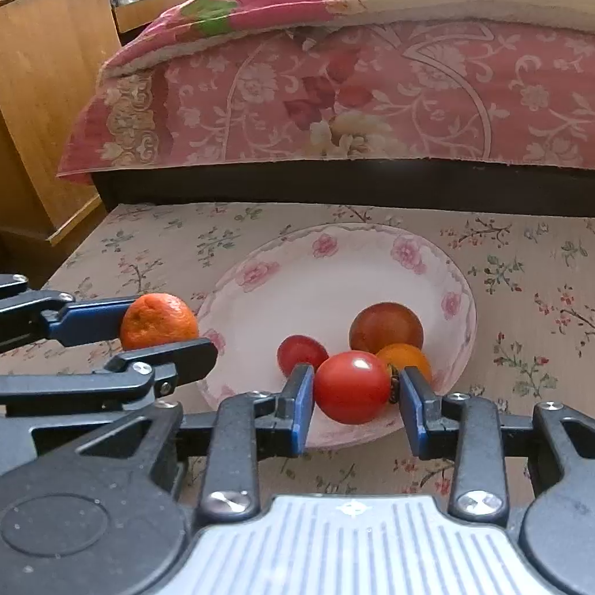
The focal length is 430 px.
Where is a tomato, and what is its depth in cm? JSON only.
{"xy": [353, 381], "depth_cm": 13.4}
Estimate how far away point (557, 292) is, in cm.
28.8
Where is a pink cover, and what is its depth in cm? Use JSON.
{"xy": [507, 92], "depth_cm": 30.0}
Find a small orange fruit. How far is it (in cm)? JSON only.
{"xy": [154, 318], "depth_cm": 16.3}
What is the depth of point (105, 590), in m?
0.034
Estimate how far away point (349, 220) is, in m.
0.387
